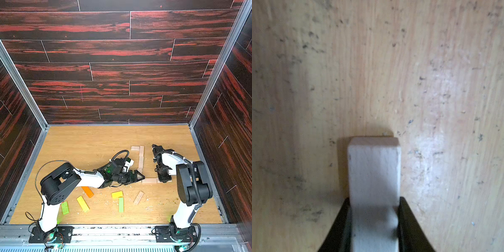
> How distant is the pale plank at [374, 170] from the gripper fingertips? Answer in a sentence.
The fingertips are 3.3 cm from the pale plank at [374, 170].
